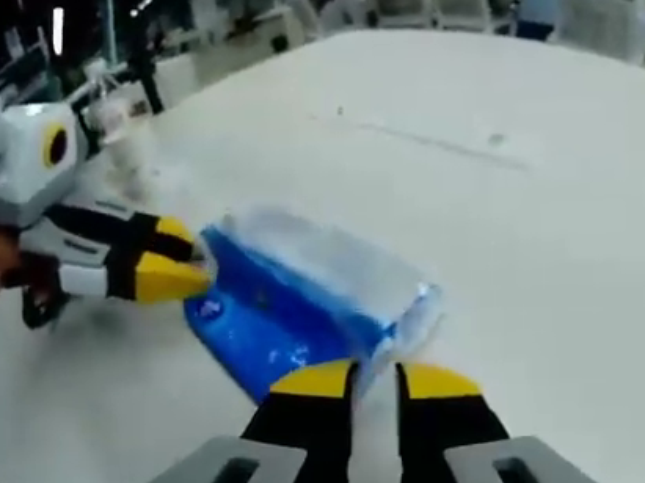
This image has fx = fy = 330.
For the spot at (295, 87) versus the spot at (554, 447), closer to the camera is the spot at (554, 447).
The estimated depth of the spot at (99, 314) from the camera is 24 cm.
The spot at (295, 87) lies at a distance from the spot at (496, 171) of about 41 cm.
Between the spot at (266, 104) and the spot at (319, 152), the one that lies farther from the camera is the spot at (266, 104).
